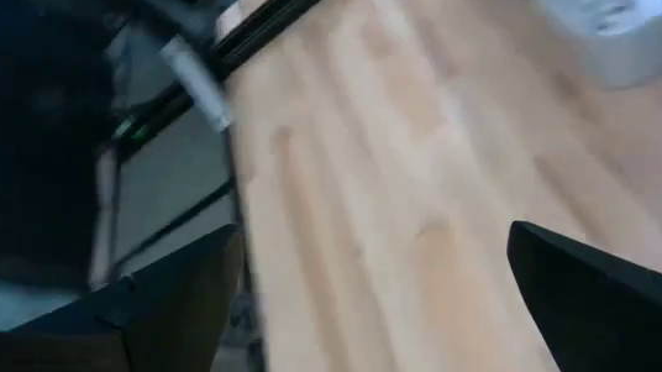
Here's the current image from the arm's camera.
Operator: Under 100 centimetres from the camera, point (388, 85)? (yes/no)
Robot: Yes.
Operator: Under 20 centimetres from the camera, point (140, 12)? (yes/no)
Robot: No.
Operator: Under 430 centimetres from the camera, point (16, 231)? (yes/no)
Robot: Yes.
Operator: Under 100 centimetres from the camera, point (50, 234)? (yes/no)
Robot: No.
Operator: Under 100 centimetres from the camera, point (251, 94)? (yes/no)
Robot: Yes.
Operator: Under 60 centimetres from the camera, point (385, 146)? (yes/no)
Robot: Yes.
